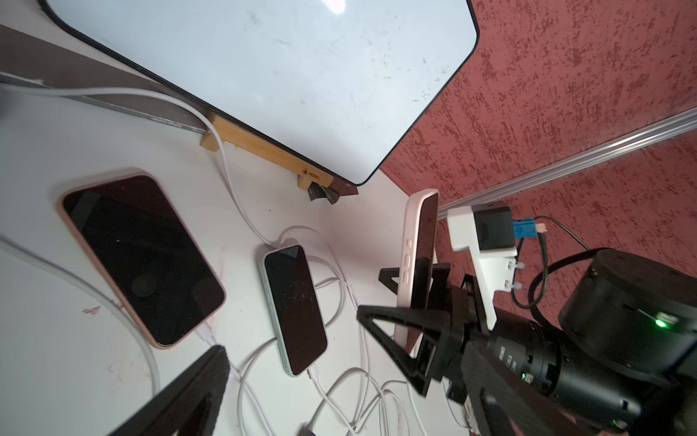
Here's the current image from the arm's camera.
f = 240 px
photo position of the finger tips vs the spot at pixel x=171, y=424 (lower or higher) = Higher
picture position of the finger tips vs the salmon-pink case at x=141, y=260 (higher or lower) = Lower
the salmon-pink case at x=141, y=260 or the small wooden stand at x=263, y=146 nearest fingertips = The salmon-pink case
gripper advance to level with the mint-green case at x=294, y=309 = 18 cm
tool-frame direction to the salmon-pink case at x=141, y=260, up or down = Down
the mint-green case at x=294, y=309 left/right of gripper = Left
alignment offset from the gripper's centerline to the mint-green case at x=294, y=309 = 7 cm to the left / 17 cm down
